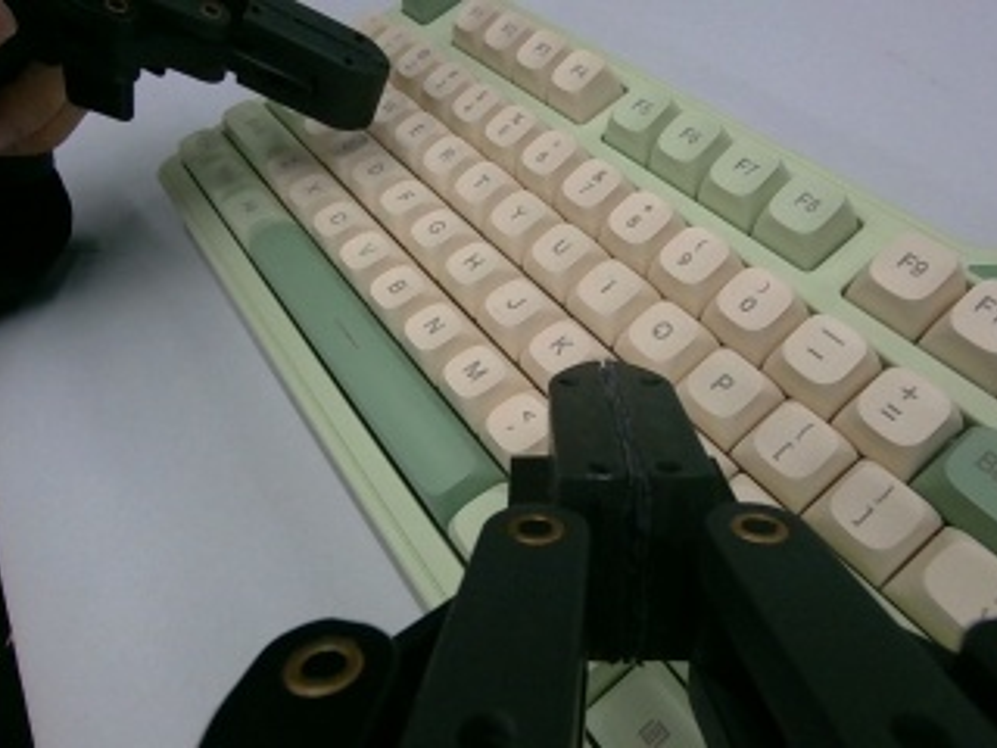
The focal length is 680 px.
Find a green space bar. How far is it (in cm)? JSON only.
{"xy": [437, 453], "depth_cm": 15.3}
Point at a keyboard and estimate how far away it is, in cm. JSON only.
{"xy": [942, 391], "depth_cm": 12.9}
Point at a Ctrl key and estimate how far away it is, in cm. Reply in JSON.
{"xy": [640, 718], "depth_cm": 11.5}
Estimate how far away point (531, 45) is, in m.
0.22
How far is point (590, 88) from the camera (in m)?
0.20
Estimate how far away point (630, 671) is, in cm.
11.4
